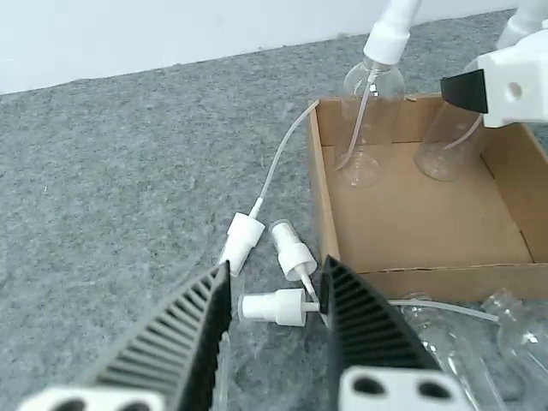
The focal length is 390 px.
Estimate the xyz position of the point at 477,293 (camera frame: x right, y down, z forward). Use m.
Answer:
(0.138, 0.058, 0.265)

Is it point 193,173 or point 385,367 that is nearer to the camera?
point 385,367

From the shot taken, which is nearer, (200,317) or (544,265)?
(200,317)

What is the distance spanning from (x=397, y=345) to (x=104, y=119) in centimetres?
42.8

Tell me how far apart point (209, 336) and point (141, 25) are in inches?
18.99

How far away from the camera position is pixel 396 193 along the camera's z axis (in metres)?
0.351

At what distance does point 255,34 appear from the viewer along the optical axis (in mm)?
512

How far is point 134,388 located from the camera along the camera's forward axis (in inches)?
2.98

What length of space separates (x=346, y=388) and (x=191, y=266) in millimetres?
251

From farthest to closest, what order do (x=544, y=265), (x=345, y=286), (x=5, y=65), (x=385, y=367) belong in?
(x=5, y=65) → (x=544, y=265) → (x=345, y=286) → (x=385, y=367)

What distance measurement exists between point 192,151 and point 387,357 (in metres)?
0.340

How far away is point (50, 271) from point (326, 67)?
1.211ft

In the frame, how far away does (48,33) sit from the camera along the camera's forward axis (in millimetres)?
467

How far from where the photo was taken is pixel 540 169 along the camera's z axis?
0.937ft

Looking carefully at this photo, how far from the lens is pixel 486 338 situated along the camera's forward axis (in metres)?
0.258

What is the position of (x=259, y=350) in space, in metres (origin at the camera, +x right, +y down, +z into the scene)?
(-0.010, 0.097, 0.264)

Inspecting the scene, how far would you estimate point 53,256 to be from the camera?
32.8cm

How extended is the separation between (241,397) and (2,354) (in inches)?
7.07

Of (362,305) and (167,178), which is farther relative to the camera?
(167,178)

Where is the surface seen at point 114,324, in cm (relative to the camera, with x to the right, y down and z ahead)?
(-11.7, 8.5, 28.4)

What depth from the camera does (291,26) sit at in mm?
513

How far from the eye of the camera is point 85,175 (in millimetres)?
385

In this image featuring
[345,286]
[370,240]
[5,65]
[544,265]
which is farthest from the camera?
[5,65]
